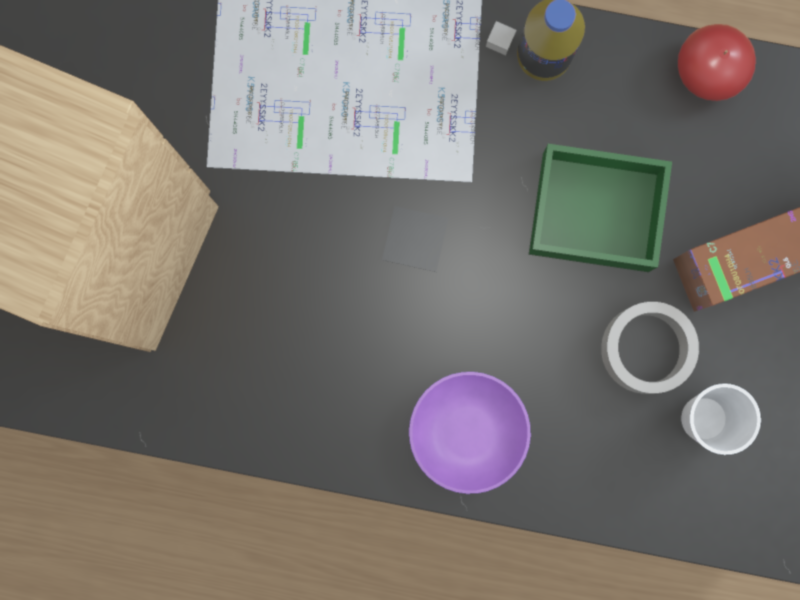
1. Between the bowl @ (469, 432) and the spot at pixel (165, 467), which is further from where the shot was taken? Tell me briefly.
My answer is the spot at pixel (165, 467).
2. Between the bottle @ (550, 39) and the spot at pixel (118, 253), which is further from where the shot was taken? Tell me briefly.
My answer is the bottle @ (550, 39).
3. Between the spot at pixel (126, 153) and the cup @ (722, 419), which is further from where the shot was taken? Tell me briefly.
My answer is the cup @ (722, 419).
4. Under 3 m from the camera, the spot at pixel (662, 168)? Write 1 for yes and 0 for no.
1
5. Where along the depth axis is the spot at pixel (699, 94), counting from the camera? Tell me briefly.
I'd estimate 1.56 m.
